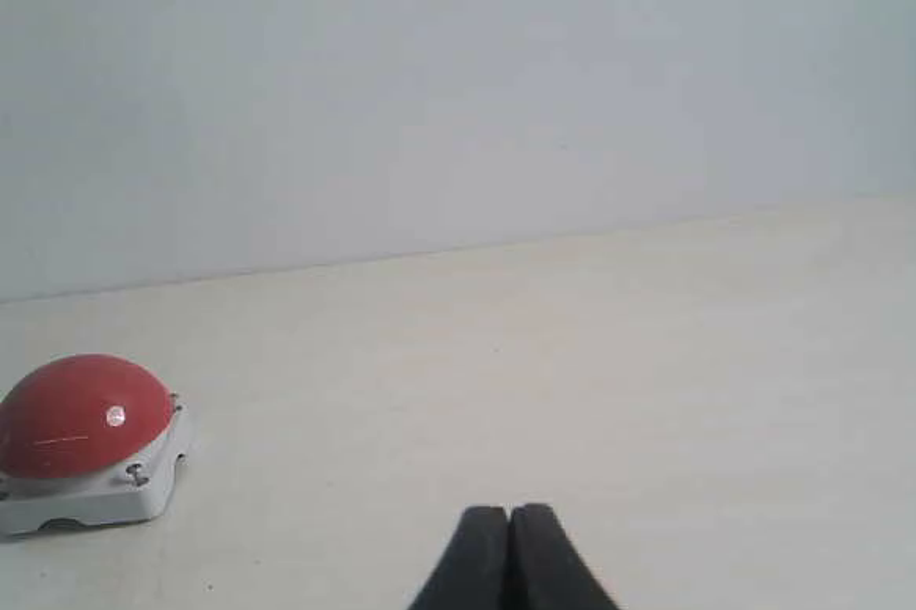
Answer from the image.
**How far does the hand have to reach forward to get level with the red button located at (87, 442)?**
26.2 cm

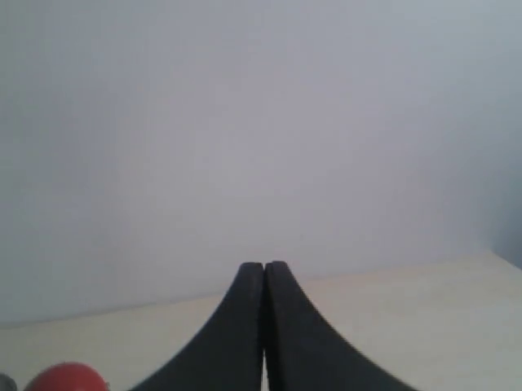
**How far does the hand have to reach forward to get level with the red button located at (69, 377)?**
23.1 cm

